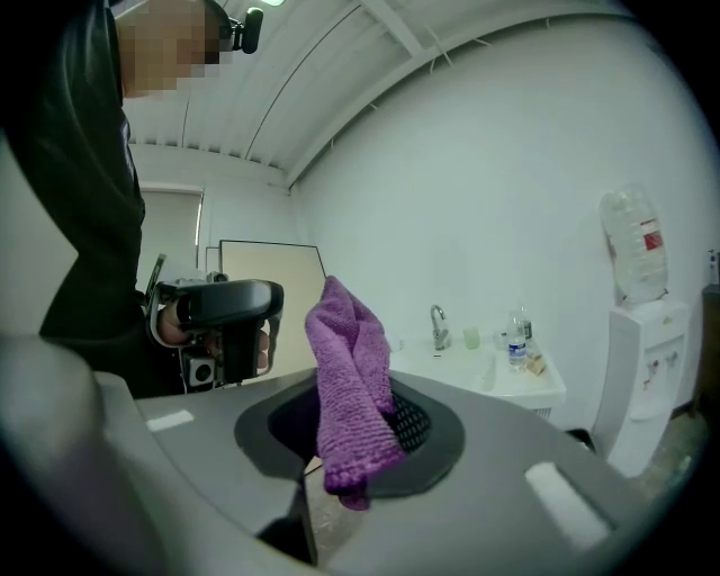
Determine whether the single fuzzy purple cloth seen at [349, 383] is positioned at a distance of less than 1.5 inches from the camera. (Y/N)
N
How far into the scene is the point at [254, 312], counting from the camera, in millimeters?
Around 115 millimeters.
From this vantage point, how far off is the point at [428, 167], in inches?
That's 36.6 inches.
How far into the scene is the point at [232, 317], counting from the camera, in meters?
Close to 0.110 meters.
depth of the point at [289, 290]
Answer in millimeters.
The depth is 1396 millimeters.
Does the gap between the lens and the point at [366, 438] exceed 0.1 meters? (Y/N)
N
